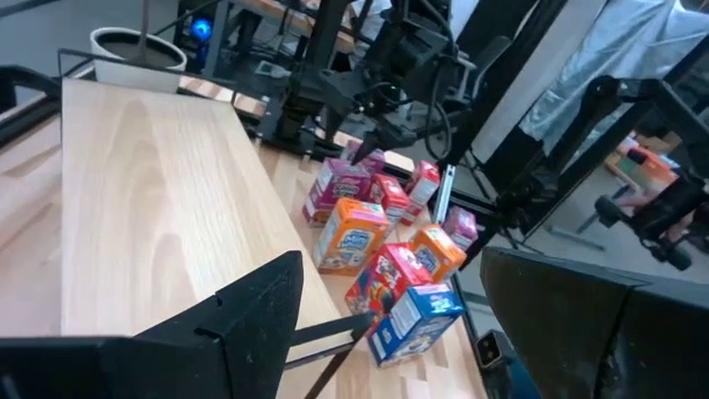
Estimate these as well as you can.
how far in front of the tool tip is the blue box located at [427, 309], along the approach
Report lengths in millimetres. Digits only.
259
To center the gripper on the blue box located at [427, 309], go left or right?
right
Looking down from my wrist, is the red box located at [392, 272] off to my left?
Nope
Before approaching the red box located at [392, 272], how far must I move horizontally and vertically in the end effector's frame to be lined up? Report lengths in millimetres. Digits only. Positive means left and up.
[-35, -191]
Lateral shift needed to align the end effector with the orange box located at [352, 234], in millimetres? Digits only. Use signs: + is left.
19
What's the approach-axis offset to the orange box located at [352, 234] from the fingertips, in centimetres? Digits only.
37.1
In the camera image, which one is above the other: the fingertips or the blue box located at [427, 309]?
The fingertips
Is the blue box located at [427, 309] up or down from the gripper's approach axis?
down
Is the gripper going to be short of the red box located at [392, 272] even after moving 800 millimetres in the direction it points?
Nope
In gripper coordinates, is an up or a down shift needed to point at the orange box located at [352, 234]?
down
